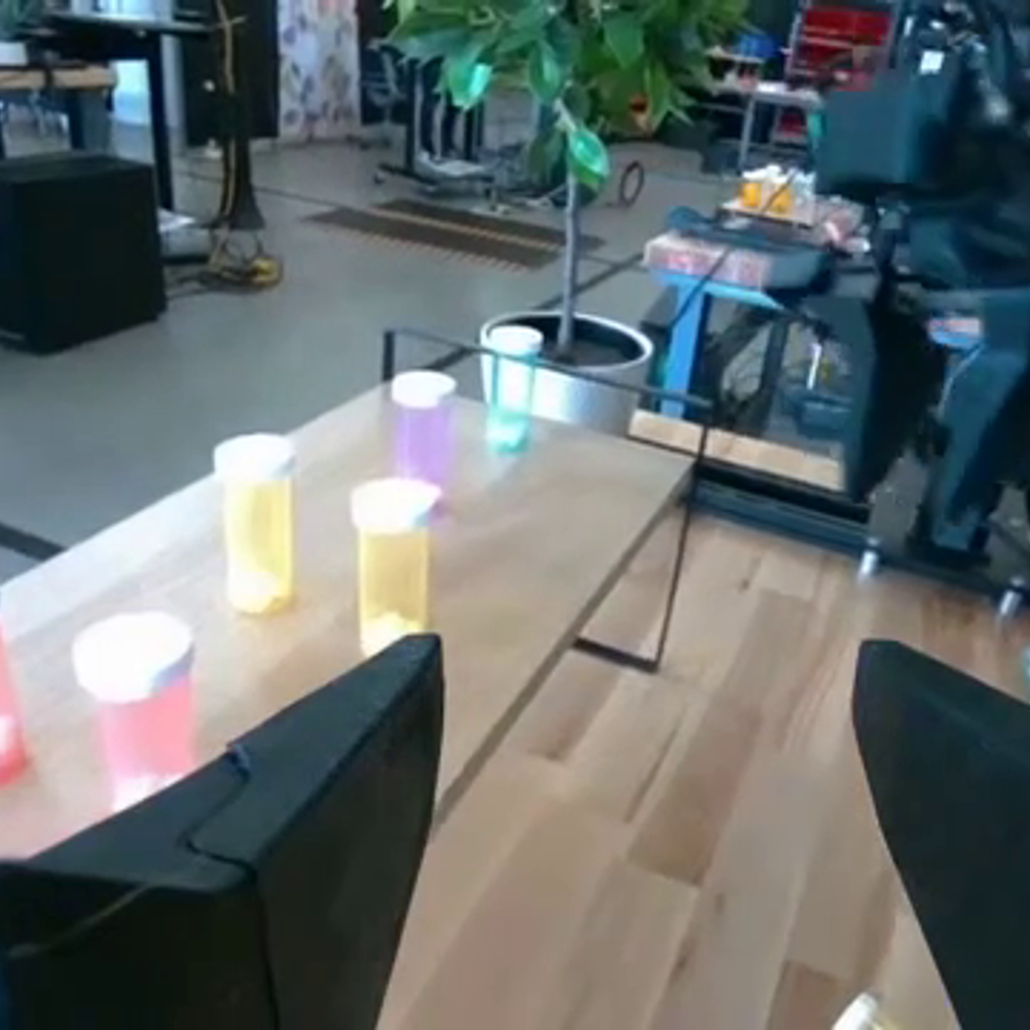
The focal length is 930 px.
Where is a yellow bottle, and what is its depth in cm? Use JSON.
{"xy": [256, 456], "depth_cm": 32.5}
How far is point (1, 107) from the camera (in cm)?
365.7
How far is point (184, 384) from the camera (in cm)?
301.8
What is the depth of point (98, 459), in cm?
253.2
